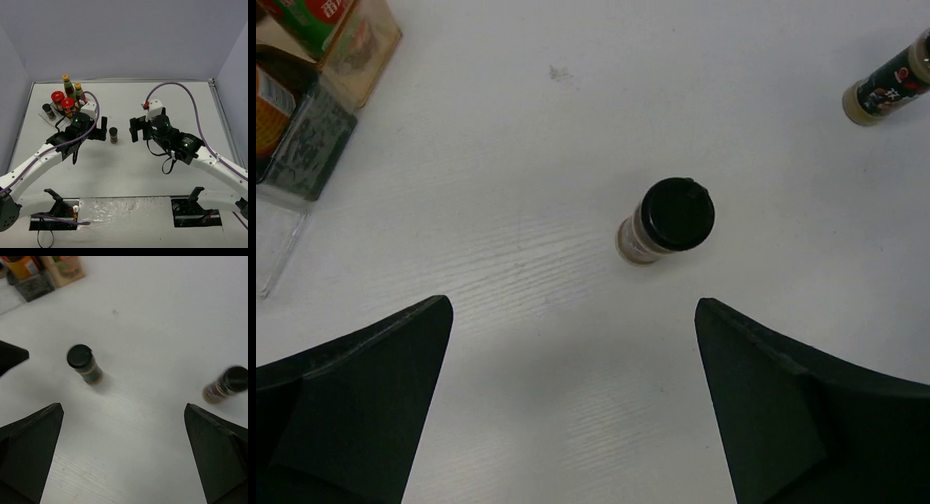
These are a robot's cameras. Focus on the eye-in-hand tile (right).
Q1. Moving forward 200 mm along where it's aimed, does the hand stay short of the stepped rack near x=277, y=245?
A1. Nope

Q2. For alignment with the stepped rack near x=277, y=245, what lateral step should the arm take?
A2. 209 mm to the left

